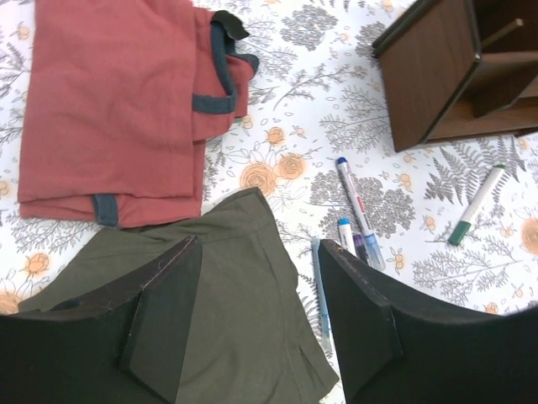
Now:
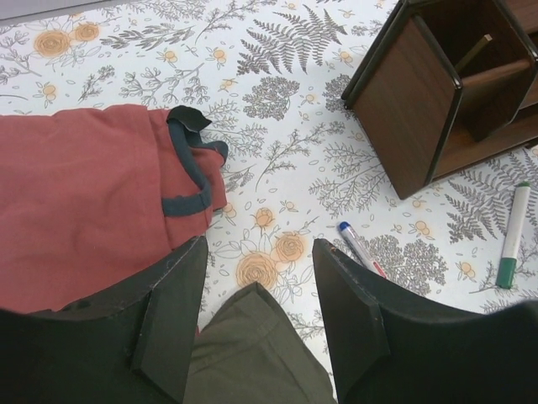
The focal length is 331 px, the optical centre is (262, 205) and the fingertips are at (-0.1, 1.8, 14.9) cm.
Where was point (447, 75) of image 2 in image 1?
[472, 47]
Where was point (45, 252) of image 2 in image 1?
[82, 115]
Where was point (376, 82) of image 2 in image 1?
[408, 38]
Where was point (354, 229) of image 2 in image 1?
[349, 165]
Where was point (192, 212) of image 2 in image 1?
[218, 112]
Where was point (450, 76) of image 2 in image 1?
[474, 49]
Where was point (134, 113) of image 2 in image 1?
[181, 6]
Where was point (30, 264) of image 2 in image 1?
[67, 122]
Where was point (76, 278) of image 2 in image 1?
[106, 144]
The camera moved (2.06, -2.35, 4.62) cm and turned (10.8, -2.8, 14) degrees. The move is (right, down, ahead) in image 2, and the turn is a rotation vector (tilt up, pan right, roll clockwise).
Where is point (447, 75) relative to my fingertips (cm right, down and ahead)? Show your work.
Match in image 1: (472, 47)
Lens distortion: small
With the camera's turn undone = (472, 47) rotated by (-10.8, 2.8, -14) degrees = (442, 70)
Disparity in x = 442 - 447 = -5 px, too small to triangulate
Depth by eye ≈ 24.2 cm
Right of the camera ≈ 13.7 cm
Down from the camera ≈ -9.6 cm
Offset = (right, down, depth) - fingertips = (13.7, -9.6, 24.2) - (-0.1, 1.8, 14.9) = (13.8, -11.4, 9.3) cm
Is that point where the fingertips would close? no
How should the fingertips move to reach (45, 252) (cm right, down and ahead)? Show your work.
Match in image 1: (82, 115)
Lens distortion: small
With the camera's turn undone = (82, 115) rotated by (-10.8, 2.8, -14) degrees = (98, 222)
Disparity in x = 98 - 45 = 53 px
Pixels from centre = 98 - 262 = -164 px
Depth = (focal length * move right - pixels from centre * move ahead) / disparity = (331 * 2.06 - (-164) * 4.62) / 53 = (681.86 - (-757.68)) / 53 = 1439.54 / 53 = 27.2 cm
Right of the camera ≈ -18.1 cm
Down from the camera ≈ 4.0 cm
Offset = (right, down, depth) - fingertips = (-18.1, 4.0, 27.2) - (-0.1, 1.8, 14.9) = (-18.0, 2.2, 12.3) cm
Is that point where the fingertips would close? no
